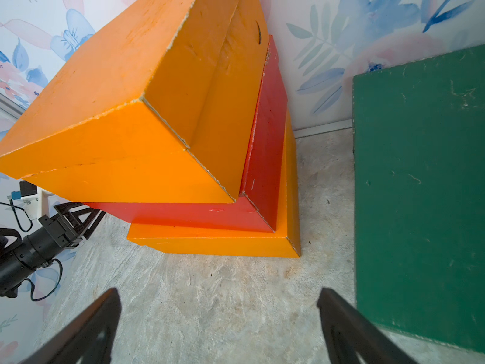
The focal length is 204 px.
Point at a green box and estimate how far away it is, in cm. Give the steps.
Position in the image: (438, 190)
Endpoints: (441, 55), (441, 341)
Size in pixels = 341 - 55 = 286 px
Physical size ≈ 32.9 cm
Depth = focal length × physical size / size in pixels = 204 × 32.9 / 286 = 23.5 cm
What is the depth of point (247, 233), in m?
0.31
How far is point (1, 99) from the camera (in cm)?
62.1
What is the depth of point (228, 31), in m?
0.19
